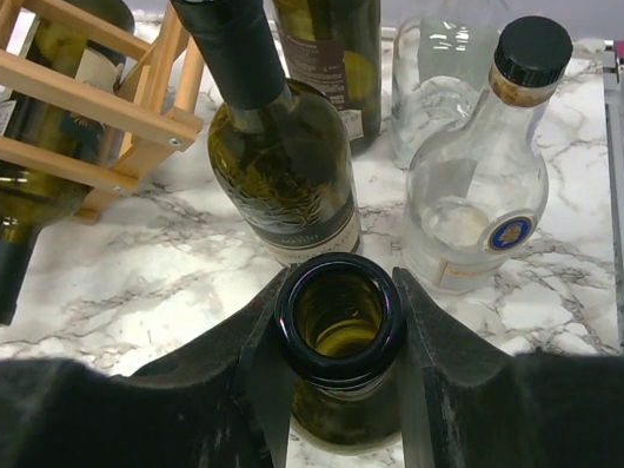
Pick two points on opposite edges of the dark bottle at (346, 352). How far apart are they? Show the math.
Actual size ≈ 2.8 cm
Edges: (288, 362), (400, 344)
Apparent size = √((400 − 288)² + (362 − 344)²) = 113 px
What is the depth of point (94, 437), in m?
0.045
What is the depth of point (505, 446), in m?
0.043
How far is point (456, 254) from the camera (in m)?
0.292
